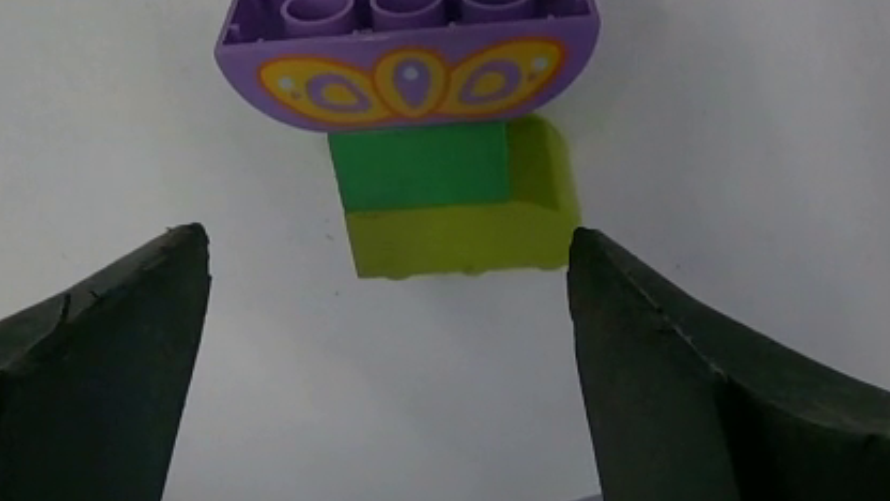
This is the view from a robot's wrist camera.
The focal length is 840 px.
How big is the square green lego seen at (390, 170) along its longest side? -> My estimate is 31 mm.
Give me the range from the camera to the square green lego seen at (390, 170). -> Roughly 152 mm from the viewpoint.
